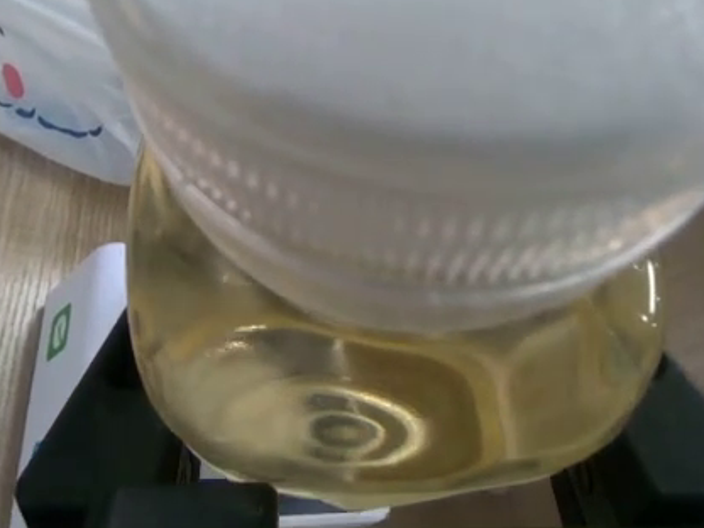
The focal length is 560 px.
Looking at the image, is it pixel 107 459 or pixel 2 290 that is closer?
pixel 107 459

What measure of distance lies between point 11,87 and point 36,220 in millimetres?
54

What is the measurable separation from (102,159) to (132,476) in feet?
0.628

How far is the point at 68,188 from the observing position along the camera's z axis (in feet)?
0.773

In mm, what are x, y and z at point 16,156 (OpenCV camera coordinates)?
(-144, -46, 224)

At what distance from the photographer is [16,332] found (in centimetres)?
19.5

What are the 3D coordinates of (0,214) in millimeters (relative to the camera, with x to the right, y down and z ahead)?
(-140, -20, 209)

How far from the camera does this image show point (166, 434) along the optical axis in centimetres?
7.5

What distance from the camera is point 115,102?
20.8 centimetres

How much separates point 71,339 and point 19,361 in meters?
0.038

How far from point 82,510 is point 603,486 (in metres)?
0.068

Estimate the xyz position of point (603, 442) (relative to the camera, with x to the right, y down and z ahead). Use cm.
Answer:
(3.3, 2.4, 7.8)

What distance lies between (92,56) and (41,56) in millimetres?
19

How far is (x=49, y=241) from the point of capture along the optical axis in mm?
219

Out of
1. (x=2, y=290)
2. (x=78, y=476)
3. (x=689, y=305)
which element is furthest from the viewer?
(x=689, y=305)

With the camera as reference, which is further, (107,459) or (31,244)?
(31,244)

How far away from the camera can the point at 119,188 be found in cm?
25.4

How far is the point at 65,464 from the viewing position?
0.223 ft

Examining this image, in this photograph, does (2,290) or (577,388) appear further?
(2,290)

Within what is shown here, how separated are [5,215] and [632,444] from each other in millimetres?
225

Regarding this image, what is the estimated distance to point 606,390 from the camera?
0.252 feet

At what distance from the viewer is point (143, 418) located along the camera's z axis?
0.246ft

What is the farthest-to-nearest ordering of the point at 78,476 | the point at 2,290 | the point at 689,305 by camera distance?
the point at 689,305 → the point at 2,290 → the point at 78,476
